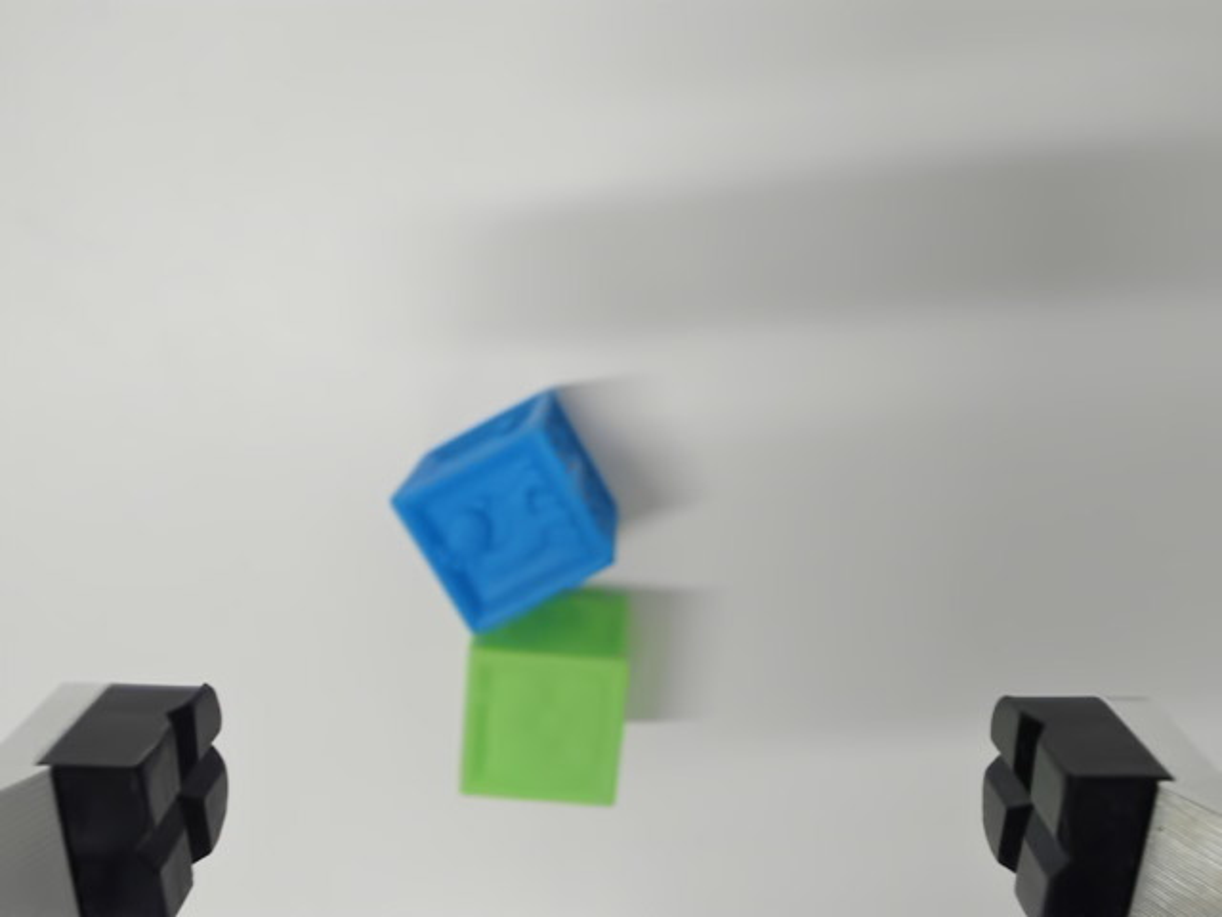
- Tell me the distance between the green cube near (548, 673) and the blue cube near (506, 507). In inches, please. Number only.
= 2.3
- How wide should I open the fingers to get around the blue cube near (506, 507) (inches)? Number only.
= 2.6
